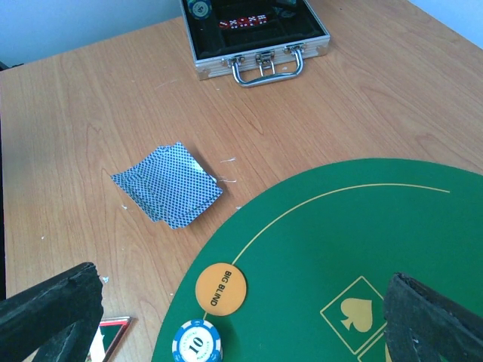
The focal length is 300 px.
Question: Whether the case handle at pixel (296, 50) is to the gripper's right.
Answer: Yes.

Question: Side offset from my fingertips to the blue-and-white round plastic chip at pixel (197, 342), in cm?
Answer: Left: 3.9 cm.

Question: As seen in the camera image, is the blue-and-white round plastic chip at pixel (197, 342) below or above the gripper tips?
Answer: Below.

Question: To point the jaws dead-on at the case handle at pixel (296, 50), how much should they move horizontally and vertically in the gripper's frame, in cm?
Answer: Right: 7.4 cm; up: 4.0 cm.

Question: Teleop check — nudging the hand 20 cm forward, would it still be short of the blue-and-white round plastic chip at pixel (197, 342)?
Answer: No.

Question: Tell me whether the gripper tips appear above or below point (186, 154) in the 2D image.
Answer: Below.

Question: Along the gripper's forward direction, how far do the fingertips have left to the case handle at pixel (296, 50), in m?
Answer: 0.402 m.

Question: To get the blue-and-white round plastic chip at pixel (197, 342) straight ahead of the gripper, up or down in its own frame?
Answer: Down.

